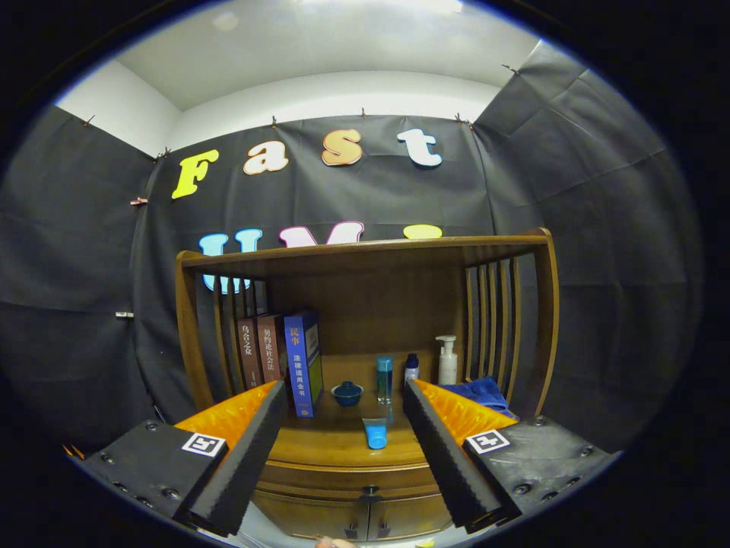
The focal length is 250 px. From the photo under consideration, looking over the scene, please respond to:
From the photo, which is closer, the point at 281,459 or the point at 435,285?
the point at 281,459

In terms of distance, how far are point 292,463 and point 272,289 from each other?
49.2 cm

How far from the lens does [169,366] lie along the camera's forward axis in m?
0.869

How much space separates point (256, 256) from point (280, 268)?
11.7 cm

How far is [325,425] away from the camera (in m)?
0.435

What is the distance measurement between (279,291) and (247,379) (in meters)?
0.283

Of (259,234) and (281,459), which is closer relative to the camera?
(281,459)

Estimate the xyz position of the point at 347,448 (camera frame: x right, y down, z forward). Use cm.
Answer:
(-2.3, 36.6, 34.9)

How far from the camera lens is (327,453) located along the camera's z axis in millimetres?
333

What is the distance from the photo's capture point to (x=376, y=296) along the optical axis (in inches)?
25.01

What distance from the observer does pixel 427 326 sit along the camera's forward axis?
62.4cm

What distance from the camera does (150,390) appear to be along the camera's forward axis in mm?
796

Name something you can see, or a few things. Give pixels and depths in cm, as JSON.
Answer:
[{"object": "small blue tube", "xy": [375, 433], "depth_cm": 38.8}, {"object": "folded blue cloth", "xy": [482, 392], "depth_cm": 40.7}, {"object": "small dark-capped bottle", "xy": [411, 368], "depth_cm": 55.0}, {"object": "wooden cabinet", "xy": [341, 464], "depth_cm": 29.7}, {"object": "blue lidded bowl", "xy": [347, 393], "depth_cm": 54.2}, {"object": "white pump bottle", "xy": [447, 361], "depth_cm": 52.7}]

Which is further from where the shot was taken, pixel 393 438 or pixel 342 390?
pixel 342 390

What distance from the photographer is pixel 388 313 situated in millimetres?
631

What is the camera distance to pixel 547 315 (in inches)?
11.68

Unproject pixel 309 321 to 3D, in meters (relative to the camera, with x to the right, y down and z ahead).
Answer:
(-0.123, 0.122, 0.539)

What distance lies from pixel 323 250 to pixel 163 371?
1.263m
